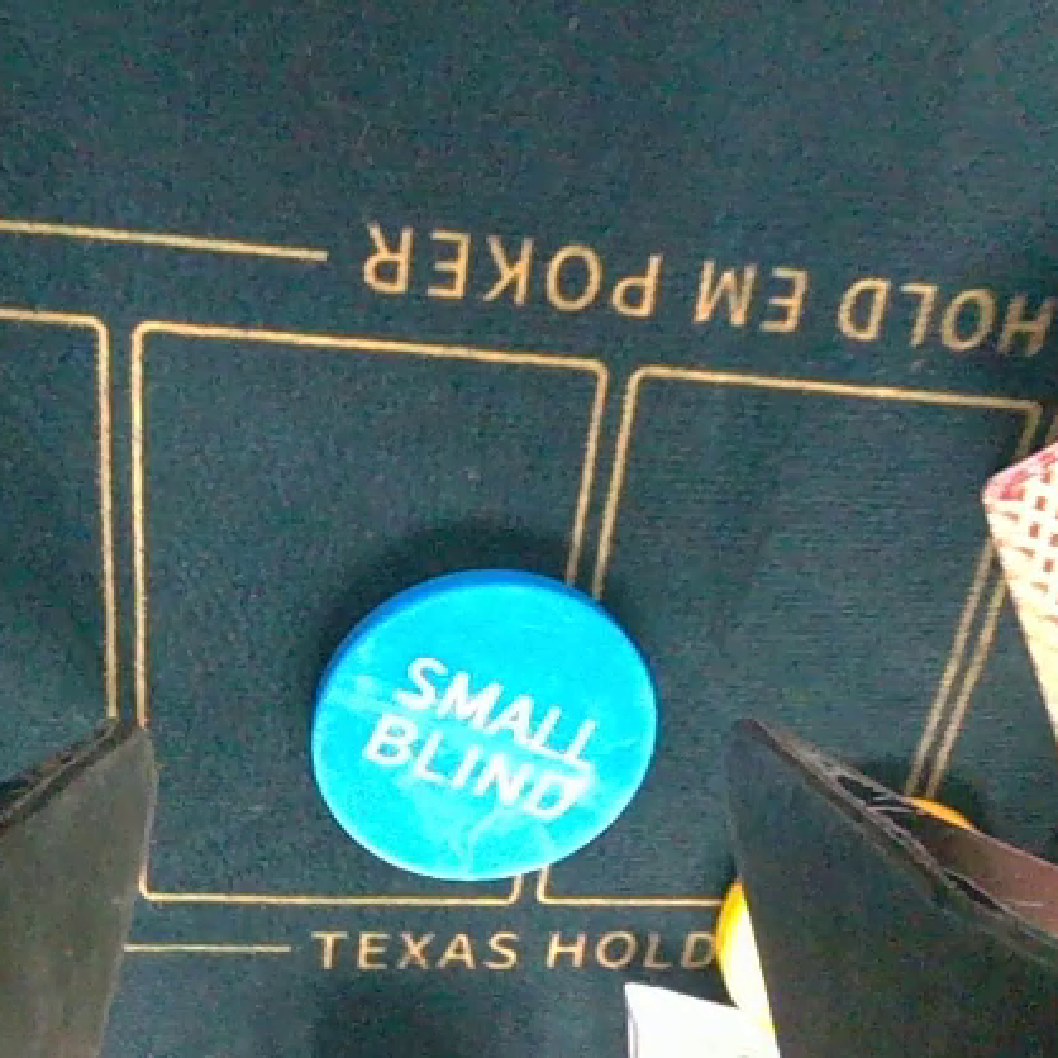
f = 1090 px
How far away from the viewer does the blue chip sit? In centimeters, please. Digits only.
15.3

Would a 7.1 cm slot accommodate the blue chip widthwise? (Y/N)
Y

